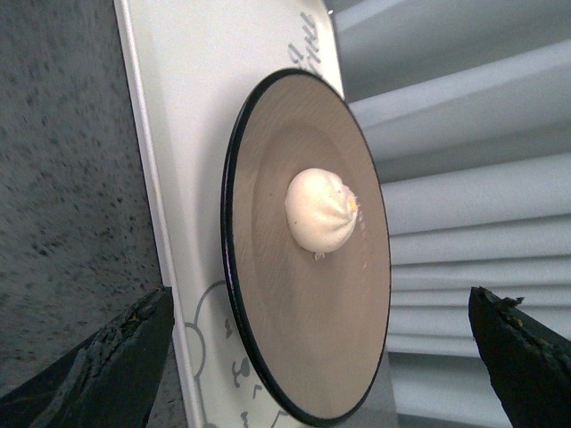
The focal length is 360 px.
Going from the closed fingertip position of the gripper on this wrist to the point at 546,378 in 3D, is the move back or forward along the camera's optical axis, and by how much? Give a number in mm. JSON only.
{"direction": "back", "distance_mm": 27}

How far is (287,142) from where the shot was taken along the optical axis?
227mm

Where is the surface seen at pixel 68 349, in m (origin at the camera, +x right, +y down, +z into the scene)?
(-0.083, 0.050, 0.134)

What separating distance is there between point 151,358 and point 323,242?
14.8 centimetres

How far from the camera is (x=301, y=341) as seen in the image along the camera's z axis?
0.21 m

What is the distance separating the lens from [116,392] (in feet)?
0.24

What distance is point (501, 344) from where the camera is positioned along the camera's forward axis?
0.09 metres

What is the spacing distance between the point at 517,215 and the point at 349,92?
0.821 feet

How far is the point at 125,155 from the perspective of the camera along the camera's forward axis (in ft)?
0.54

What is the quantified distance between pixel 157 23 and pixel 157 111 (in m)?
0.05

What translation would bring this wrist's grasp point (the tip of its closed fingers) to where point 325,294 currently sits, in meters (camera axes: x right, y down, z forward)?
(0.021, 0.033, 0.156)

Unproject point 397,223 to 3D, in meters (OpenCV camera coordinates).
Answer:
(0.132, 0.006, 0.421)

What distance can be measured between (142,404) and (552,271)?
1.276 ft

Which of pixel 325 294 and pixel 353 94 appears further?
pixel 353 94

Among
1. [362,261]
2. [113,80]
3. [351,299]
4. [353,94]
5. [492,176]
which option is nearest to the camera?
[113,80]

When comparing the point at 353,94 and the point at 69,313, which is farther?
the point at 353,94

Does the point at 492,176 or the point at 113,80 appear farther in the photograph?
the point at 492,176

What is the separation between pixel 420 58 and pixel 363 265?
0.874 ft

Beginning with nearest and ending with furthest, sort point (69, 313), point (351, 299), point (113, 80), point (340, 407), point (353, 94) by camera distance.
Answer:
point (69, 313), point (113, 80), point (340, 407), point (351, 299), point (353, 94)

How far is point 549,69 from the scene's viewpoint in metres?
0.32

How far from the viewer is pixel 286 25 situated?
13.05 inches

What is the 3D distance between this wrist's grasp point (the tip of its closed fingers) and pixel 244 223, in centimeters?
7.3

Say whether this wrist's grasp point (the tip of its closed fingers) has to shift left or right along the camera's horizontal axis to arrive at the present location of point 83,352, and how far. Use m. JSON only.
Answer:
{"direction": "left", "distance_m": 0.048}

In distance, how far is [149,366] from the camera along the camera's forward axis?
8.5 centimetres

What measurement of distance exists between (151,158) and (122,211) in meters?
0.03

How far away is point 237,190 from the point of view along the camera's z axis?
159 millimetres

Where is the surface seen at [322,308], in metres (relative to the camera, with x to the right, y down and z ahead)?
(0.025, 0.062, 0.247)
